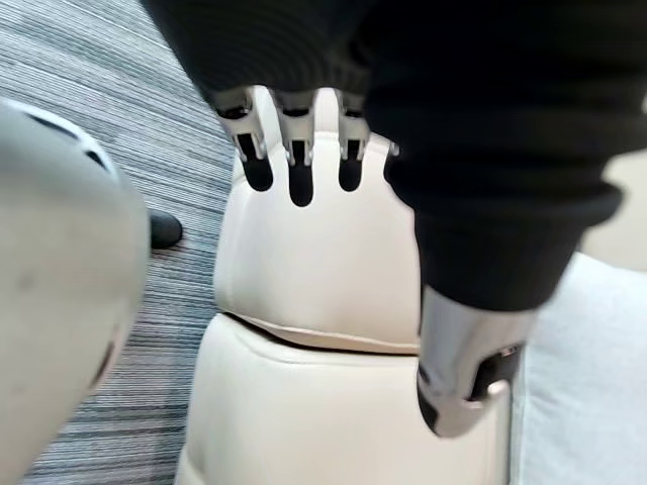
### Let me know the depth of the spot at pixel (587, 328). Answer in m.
0.353

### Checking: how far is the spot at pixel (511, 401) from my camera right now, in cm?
36.6

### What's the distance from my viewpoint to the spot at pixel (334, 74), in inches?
2.6

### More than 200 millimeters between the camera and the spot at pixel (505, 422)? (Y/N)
Y

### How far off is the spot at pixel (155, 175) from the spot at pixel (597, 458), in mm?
739

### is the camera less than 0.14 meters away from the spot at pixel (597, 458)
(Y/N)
N

